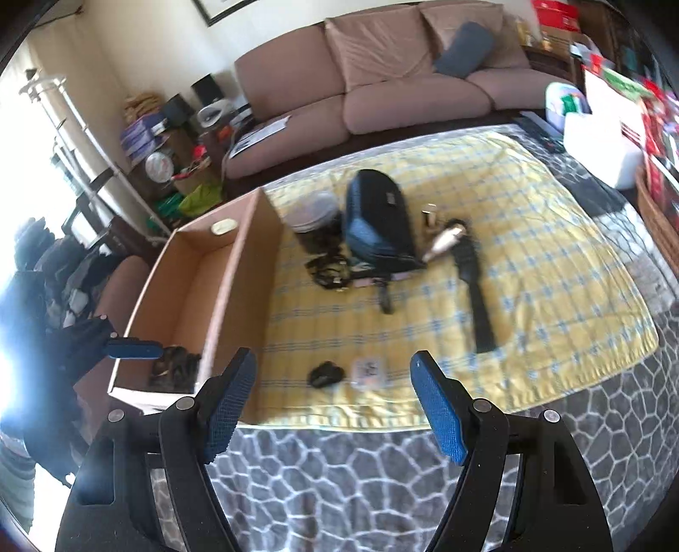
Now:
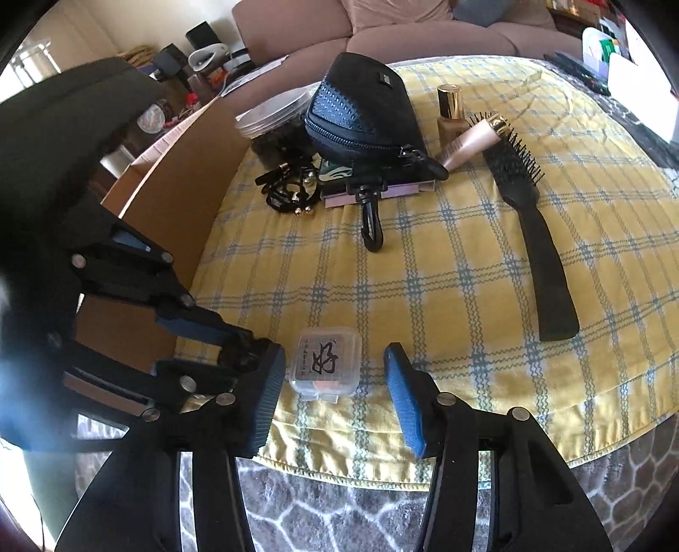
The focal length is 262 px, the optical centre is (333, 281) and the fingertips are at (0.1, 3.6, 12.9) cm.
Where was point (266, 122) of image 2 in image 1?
[310, 224]
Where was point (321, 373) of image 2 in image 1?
[369, 375]
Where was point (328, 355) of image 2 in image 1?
[372, 367]
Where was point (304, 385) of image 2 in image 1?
[358, 384]
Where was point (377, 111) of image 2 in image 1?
[388, 234]
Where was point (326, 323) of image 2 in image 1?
[365, 354]
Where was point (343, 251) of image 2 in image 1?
[369, 314]
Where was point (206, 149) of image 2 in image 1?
[262, 237]
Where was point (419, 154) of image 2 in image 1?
[410, 257]
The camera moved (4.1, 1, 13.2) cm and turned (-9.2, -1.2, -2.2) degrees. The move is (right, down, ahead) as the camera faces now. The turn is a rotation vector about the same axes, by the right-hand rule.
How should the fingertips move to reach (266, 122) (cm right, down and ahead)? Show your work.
Match in image 1: (310, 224)
Lens distortion: too large to triangulate
Depth ≈ 20.2 cm
Right of the camera ≈ -6.1 cm
Down from the camera ≈ -14.6 cm
Offset = (right, down, depth) - fingertips = (-6.1, -14.6, 20.2) - (0.1, 3.6, 12.9) = (-6.2, -18.2, 7.3) cm
Between the fingers? no
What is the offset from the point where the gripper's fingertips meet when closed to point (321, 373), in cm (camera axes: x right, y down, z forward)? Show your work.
Match in image 1: (369, 375)
Lens distortion: small
With the camera's turn undone = (369, 375) rotated by (9.2, 1.2, 2.2) degrees = (370, 331)
Shift in x = 370 - 321 = 49 px
Pixels from centre = 370 - 333 = 37 px
Depth = (focal length · move right - pixels from centre · move ahead) / shift = (262 · 4.1 - 37 · 13.2) / 49 = (1074.2 - 488.4) / 49 = 585.8 / 49 = 12.0 cm
Right of the camera ≈ -0.6 cm
Down from the camera ≈ 4.4 cm
Offset = (right, down, depth) - fingertips = (-0.6, 4.4, 12.0) - (0.1, 3.6, 12.9) = (-0.7, 0.8, -0.9) cm
Between the fingers? yes
